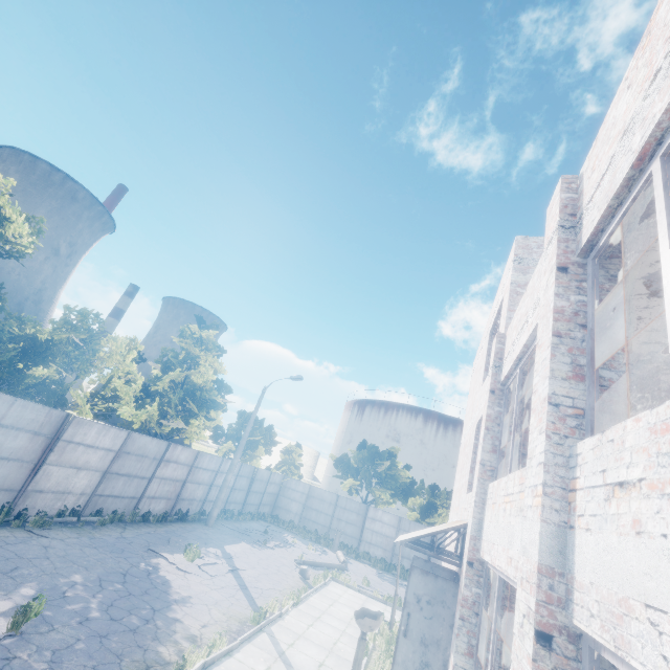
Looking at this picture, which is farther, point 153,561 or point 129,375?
point 129,375

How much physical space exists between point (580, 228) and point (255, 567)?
17.9 metres

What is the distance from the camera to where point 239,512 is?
2553 centimetres

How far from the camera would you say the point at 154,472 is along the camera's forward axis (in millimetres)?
17219

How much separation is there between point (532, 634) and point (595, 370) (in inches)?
90.0

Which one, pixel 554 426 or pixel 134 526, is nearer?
pixel 554 426

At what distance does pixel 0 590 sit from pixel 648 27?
14.4 metres

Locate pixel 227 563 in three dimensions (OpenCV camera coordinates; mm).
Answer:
(-4675, 9965, 14594)

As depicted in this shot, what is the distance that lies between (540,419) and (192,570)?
14266 millimetres

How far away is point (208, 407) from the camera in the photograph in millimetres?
19875

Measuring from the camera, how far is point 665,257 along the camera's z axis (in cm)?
234

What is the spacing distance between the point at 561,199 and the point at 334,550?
90.9ft

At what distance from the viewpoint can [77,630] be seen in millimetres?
7273

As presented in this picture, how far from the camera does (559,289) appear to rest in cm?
378

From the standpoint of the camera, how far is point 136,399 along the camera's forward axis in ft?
66.2

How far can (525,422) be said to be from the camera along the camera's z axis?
784 cm

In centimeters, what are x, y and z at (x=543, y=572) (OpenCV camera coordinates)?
(168, 191, 270)

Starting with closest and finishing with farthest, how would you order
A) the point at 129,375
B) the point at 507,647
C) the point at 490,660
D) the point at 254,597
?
the point at 490,660, the point at 507,647, the point at 254,597, the point at 129,375

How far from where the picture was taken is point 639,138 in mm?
2818

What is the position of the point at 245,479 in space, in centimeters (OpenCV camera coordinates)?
(-712, 1154, 2666)

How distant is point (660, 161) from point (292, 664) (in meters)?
12.3

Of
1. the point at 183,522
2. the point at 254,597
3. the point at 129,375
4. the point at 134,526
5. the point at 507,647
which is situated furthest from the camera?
the point at 129,375

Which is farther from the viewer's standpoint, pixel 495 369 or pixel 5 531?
pixel 5 531
